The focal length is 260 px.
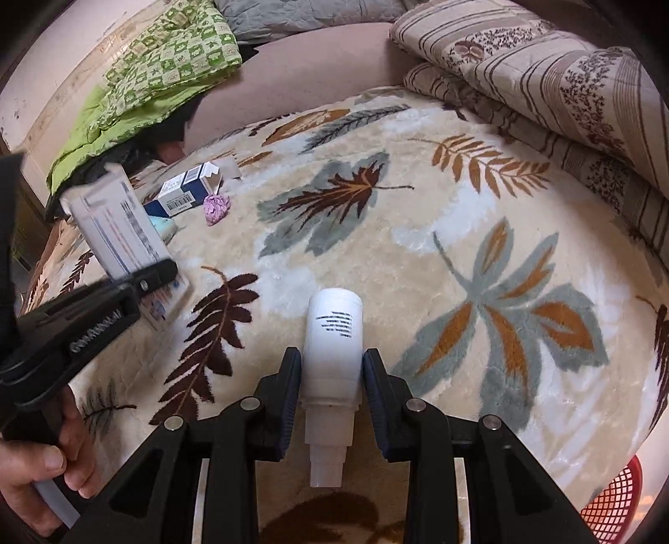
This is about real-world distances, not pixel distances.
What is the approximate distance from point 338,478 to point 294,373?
0.179ft

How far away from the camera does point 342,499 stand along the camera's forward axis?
9.1cm

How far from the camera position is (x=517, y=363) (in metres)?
0.11

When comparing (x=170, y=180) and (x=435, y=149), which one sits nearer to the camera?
(x=435, y=149)

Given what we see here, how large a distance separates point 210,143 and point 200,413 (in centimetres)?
54.5

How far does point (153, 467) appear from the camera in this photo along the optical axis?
0.05 metres

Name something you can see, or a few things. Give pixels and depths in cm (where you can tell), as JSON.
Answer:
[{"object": "crumpled pink wrapper", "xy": [216, 207], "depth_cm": 24.2}, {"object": "folded striped quilt", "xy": [543, 84]}, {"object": "red mesh basket", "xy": [615, 510]}, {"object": "green checked cloth", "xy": [167, 62]}, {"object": "white plastic bottle", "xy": [332, 347], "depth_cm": 11.0}]

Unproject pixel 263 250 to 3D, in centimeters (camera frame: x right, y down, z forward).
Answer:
(-5.4, -3.2, 20.2)

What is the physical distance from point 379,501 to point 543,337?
125 mm

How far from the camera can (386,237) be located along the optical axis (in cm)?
18.2

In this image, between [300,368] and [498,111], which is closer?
[300,368]

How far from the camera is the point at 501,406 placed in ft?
0.32

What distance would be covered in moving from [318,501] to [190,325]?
0.483 ft

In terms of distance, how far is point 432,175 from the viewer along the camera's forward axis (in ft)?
0.71

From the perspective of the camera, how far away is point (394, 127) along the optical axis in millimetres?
281

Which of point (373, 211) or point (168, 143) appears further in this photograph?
point (168, 143)

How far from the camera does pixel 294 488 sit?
9.7 cm

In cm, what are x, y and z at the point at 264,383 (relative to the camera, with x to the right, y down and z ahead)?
(-2.5, 3.6, 9.2)
